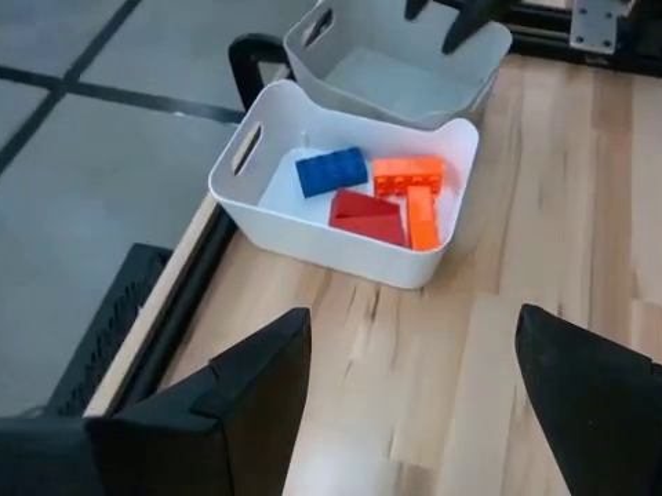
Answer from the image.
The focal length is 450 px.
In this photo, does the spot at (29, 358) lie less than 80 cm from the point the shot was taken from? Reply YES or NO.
NO.
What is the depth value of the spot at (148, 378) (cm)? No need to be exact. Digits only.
35
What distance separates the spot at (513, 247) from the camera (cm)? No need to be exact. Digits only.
39
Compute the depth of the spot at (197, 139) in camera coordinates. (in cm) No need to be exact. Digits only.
162
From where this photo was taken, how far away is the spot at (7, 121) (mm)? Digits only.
1764
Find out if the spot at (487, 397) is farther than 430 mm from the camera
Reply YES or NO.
NO.
